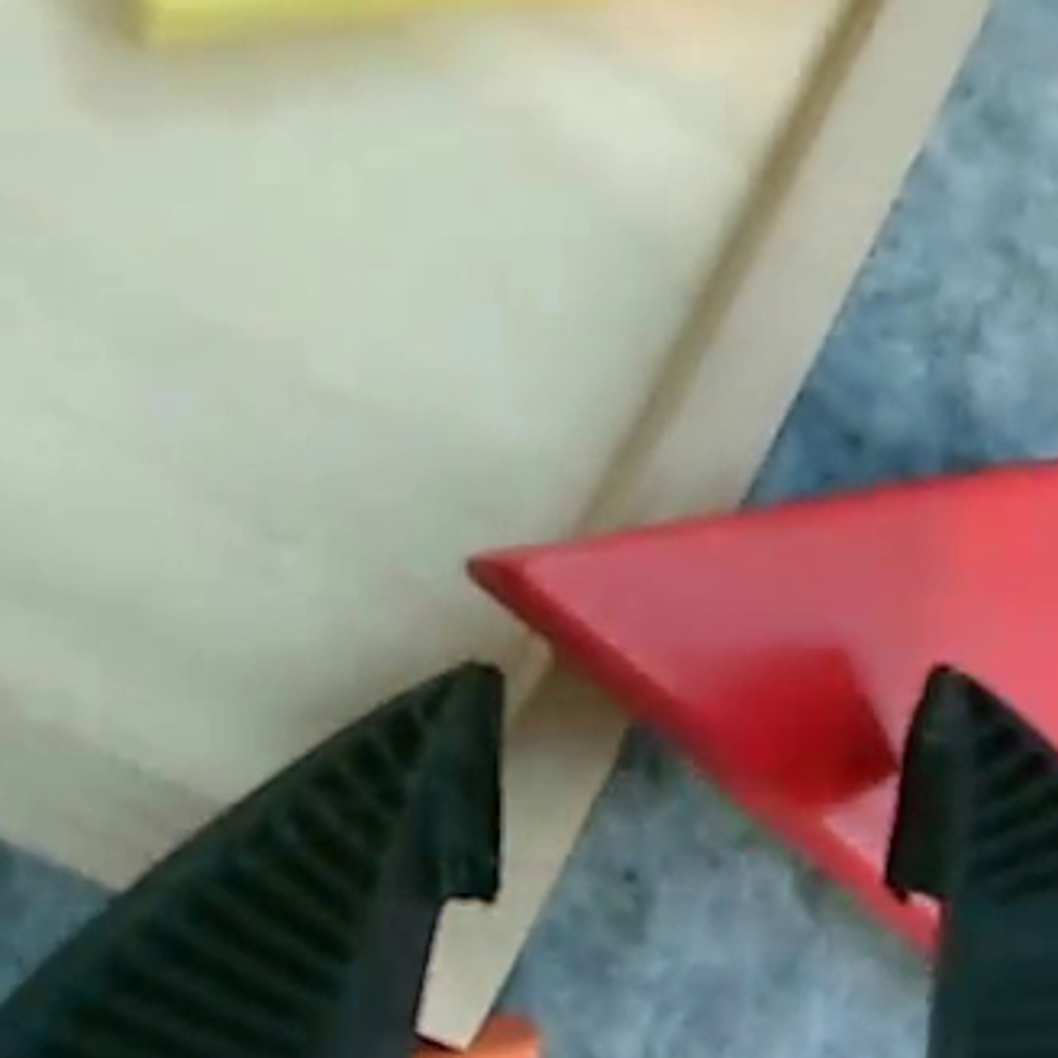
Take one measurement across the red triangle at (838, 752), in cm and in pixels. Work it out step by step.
Actual span: about 3.7 cm
Endpoints: (795, 503), (865, 907)
Span in pixels = sqrt((865 - 795)^2 + (907 - 503)^2) = 410 px
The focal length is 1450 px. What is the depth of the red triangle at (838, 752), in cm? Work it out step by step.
Depth = focal length * actual span / span in pixels = 1450 * 3.7 / 410 = 13.1 cm
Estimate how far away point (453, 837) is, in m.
0.11
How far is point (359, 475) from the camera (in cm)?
12.3
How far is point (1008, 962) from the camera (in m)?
0.09
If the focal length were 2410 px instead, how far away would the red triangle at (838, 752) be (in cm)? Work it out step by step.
Depth = focal length * actual span / span in pixels = 2410 * 3.7 / 410 = 21.7 cm
